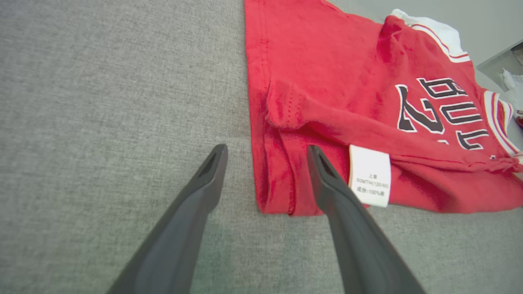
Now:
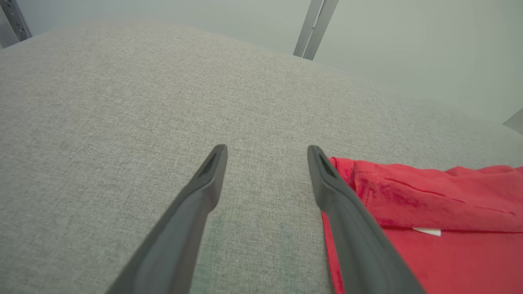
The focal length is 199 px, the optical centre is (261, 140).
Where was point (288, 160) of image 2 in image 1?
[233, 205]
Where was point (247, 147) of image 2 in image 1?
[152, 191]
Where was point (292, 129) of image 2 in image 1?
[244, 131]
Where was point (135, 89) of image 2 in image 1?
out of view
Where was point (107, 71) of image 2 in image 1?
out of view
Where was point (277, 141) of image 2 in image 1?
hidden
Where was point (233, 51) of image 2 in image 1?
out of view
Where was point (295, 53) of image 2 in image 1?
out of view
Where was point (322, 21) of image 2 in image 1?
out of view
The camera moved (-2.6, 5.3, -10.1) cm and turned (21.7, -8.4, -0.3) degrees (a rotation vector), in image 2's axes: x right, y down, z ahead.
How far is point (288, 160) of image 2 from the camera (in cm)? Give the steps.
Match in image 1: (233, 205)
Lens distortion: small
Corrected for the turn = (233, 205) rotated by (-21.7, 8.4, 0.3) degrees = (259, 304)
Parallax in y = 304 - 160 = 144 px
Pixels from centre = 304 - 140 = 164 px
Depth = (focal length × move down - pixels from centre × move ahead) / parallax = (199 × 5.3 - 164 × (-10.1)) / 144 = (1054.7 - (-1656.4)) / 144 = 2711.1 / 144 = 18.8 cm
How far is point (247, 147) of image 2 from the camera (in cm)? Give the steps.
Match in image 1: (152, 191)
Lens distortion: small
Corrected for the turn = (152, 191) rotated by (-21.7, 8.4, 0.3) degrees = (171, 276)
Parallax in y = 276 - 147 = 129 px
Pixels from centre = 276 - 140 = 136 px
Depth = (focal length × move down - pixels from centre × move ahead) / parallax = (199 × 5.3 - 136 × (-10.1)) / 129 = (1054.7 - (-1373.6)) / 129 = 2428.3 / 129 = 18.8 cm
